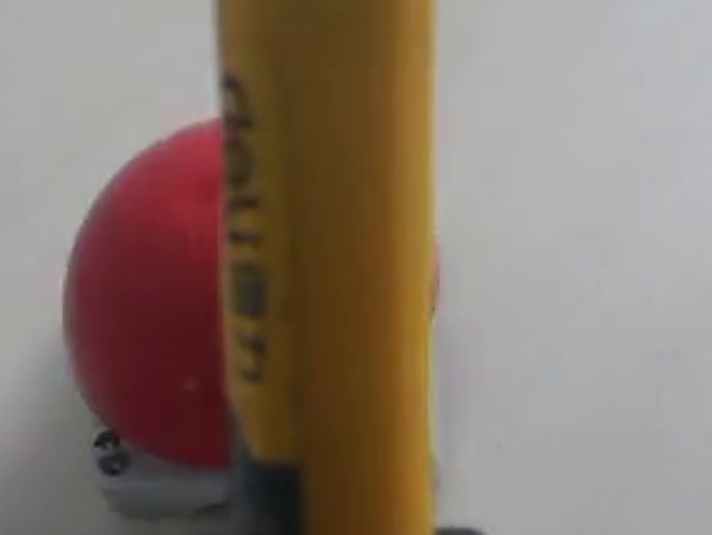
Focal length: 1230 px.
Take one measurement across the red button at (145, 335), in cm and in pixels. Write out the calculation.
Physical size ≈ 8.7 cm
Edge pixels: (139, 156), (152, 515)
Size in pixels = sqrt((152 - 139)^2 + (515 - 156)^2) = 359 px
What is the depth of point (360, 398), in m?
0.076
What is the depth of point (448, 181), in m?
0.350
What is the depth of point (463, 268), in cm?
33.3
